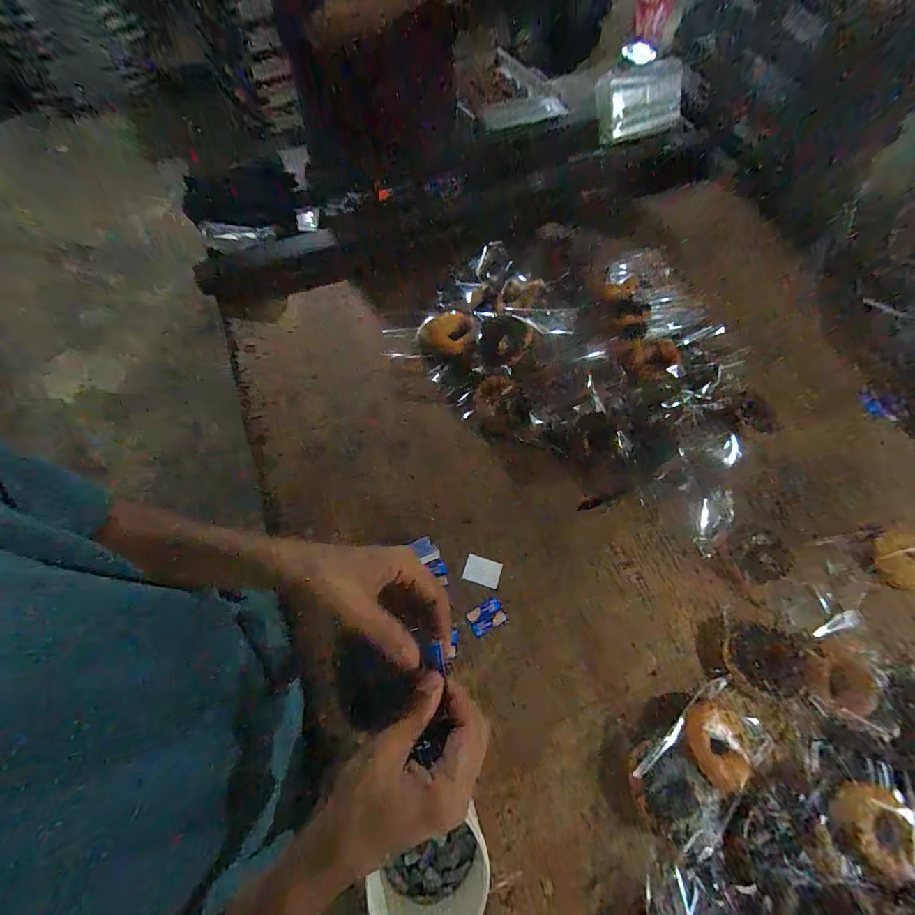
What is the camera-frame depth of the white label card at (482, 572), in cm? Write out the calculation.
Edge pixels: (464, 566), (500, 578)
Real size across the line of sight ≈ 5.6 cm
Size in the image = sqrt((500 - 464)^2 + (578 - 566)^2) = 38 px
Focal length ≈ 400 px
Depth = focal length * real size / size in the image = 400 * 5.6 / 38 = 58.9 cm
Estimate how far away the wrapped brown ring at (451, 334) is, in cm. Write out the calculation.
Edge pixels: (418, 334), (476, 334)
Real size across the line of sight ≈ 10.3 cm
Size in the image = 476 - 418 = 58 px
Depth = focal length * real size / size in the image = 400 * 10.3 / 58 = 71.0 cm
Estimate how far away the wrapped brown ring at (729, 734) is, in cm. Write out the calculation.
Edge pixels: (696, 703), (740, 791)
Real size across the line of sight ≈ 11.8 cm
Size in the image = sqrt((740 - 696)^2 + (791 - 703)^2) = 98 px
Depth = focal length * real size / size in the image = 400 * 11.8 / 98 = 48.2 cm
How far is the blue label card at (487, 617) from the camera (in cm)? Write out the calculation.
Edge pixels: (469, 627), (503, 606)
Real size across the line of sight ≈ 5.5 cm
Size in the image = sqrt((503 - 469)^2 + (627 - 606)^2) = 40 px
Depth = focal length * real size / size in the image = 400 * 5.5 / 40 = 55.0 cm
